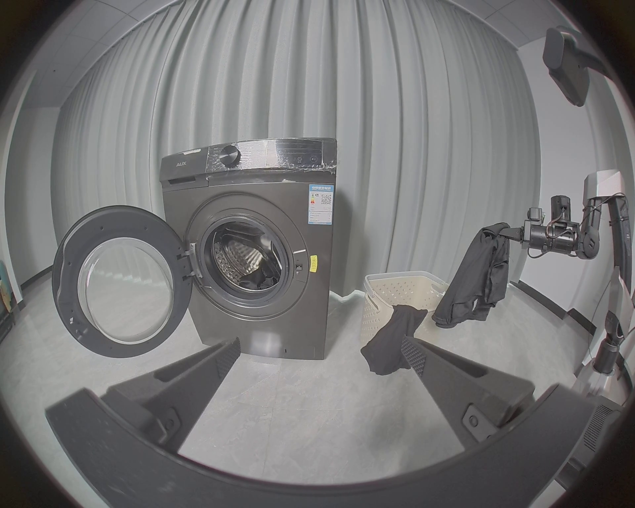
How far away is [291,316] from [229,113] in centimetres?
117.8

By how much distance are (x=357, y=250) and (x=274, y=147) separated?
832 mm

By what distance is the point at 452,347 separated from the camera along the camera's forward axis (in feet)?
2.323

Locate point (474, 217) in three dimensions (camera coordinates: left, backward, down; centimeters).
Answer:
(-120.1, -101.6, -27.7)

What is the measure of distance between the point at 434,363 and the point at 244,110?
4.130 ft

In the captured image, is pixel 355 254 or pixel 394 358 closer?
pixel 394 358

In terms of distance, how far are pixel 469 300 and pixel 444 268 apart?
0.980 m

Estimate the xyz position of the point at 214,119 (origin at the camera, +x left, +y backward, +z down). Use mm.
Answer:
(631, -795, -830)

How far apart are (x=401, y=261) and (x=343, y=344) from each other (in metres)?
0.681

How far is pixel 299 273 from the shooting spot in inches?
21.57

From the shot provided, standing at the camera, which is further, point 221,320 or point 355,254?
point 355,254

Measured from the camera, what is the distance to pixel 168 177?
42.9 cm

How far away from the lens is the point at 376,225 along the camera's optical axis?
106.6 centimetres

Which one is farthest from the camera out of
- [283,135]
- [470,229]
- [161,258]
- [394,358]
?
[470,229]

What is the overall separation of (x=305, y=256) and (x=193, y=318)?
1.944 ft

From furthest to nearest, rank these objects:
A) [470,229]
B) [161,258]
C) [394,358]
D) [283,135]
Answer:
[470,229] → [283,135] → [394,358] → [161,258]

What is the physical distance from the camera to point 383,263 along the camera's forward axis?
1.112 meters

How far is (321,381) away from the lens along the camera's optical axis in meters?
0.605

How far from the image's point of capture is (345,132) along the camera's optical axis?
2.847 feet

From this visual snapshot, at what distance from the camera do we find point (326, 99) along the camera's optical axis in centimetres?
76.7

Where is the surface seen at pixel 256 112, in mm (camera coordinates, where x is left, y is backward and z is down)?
(352, -791, -814)

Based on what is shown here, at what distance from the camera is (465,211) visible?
0.970 meters

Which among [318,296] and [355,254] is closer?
[318,296]
